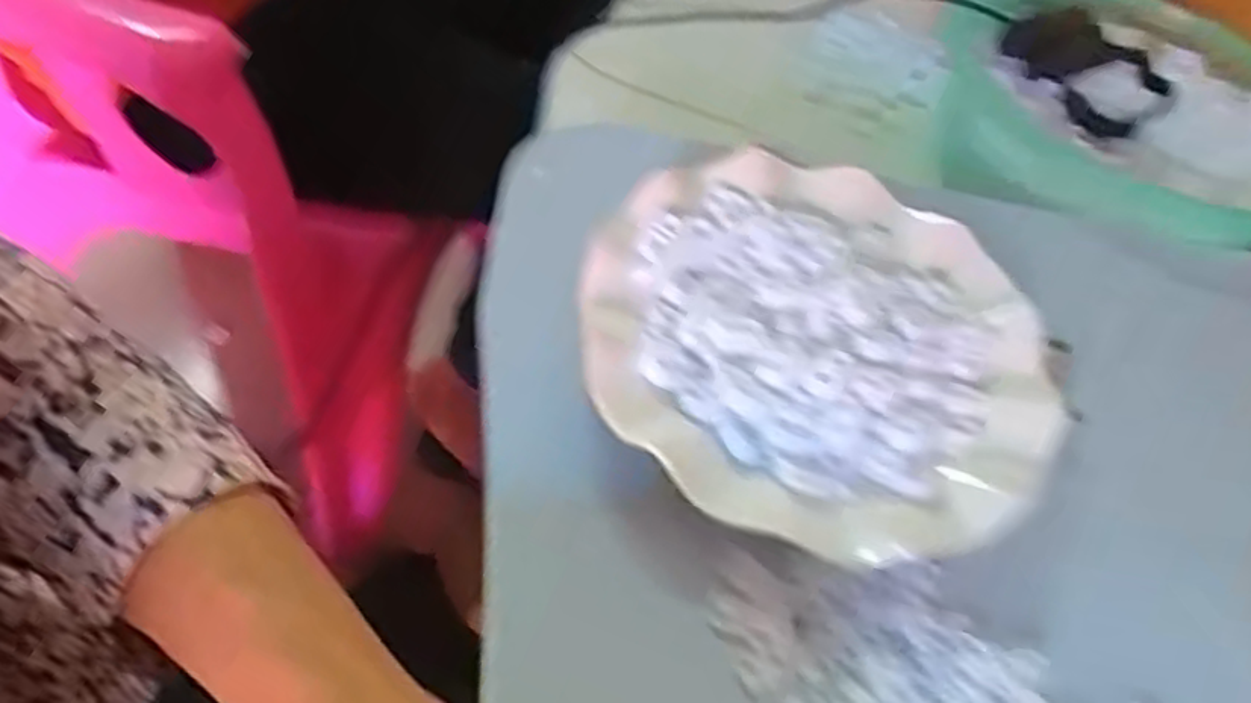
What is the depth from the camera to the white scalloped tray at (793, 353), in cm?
34.7
